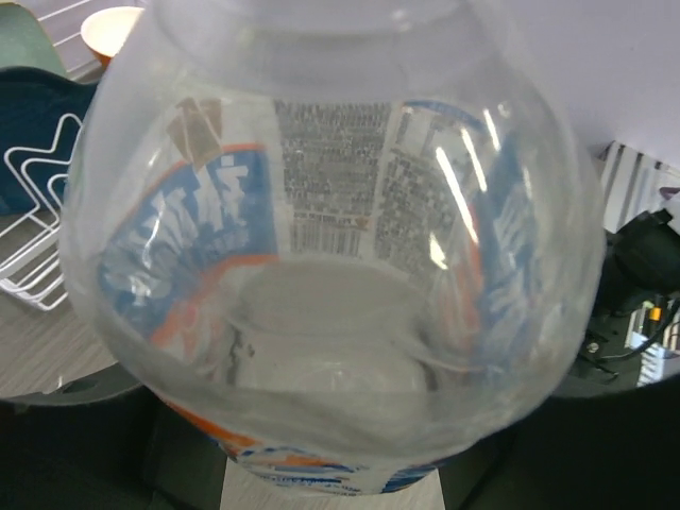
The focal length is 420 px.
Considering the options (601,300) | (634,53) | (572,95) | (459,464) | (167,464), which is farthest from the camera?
(572,95)

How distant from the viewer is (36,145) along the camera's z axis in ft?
1.341

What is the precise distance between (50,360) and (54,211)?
0.516 feet

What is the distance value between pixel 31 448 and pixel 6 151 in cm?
45.5

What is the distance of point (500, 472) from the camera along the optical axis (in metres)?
0.074

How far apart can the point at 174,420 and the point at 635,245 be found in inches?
17.69

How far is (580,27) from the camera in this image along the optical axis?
57.8 cm

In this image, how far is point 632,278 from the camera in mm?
424

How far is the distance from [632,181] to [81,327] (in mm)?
754

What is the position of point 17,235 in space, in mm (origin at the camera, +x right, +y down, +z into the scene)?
(-334, -23, 426)

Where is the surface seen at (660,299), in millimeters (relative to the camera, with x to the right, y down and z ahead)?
(403, 53, 520)

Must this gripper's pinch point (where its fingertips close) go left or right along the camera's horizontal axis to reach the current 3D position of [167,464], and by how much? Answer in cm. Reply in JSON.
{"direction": "left", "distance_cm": 3.0}

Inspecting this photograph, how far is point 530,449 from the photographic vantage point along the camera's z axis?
0.063 m

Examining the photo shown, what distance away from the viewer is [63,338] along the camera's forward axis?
39.1cm

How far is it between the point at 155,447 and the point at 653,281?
46.5cm

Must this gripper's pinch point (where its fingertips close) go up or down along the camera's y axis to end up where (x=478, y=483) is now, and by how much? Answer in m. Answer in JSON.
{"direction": "down", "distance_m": 0.029}

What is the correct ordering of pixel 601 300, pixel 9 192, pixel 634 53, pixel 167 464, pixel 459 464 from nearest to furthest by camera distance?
pixel 167 464 < pixel 459 464 < pixel 9 192 < pixel 601 300 < pixel 634 53

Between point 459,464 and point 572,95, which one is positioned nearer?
point 459,464

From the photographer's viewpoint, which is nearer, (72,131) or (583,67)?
(72,131)

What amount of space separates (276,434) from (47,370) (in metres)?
0.419

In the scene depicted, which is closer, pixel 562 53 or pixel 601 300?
pixel 601 300

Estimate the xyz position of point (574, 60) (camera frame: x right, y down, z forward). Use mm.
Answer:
(344, -291, 608)

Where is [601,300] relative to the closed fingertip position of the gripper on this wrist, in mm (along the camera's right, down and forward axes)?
(299, 30, 319)

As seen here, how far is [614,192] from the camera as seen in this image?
0.608m

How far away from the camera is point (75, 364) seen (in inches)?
14.96

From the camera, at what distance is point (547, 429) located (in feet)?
0.189

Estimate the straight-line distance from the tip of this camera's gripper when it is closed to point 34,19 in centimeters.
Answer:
51.4
